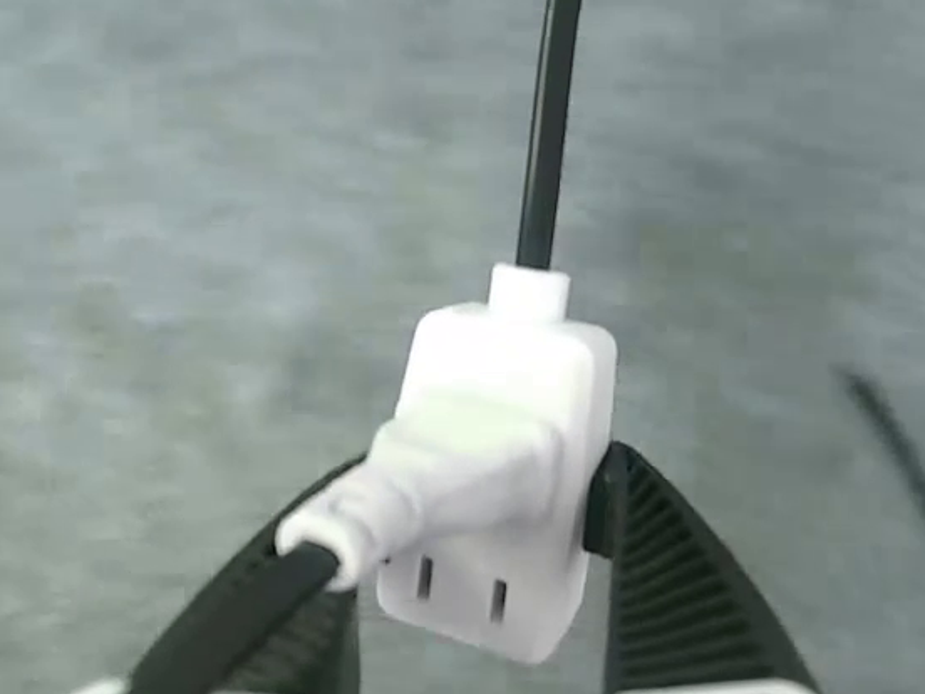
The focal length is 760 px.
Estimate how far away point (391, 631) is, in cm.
22.7
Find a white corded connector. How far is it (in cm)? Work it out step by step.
Location: (511, 587)
Edges: (395, 618), (597, 327)
Size in pixels = sqrt((597 - 395)^2 + (618 - 327)^2) = 354 px
Physical size: about 5.9 cm
Distance from the camera = focal length * physical size / size in pixels = 760 * 5.9 / 354 = 12.7 cm
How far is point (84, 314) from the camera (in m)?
0.220
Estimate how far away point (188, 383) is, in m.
0.223
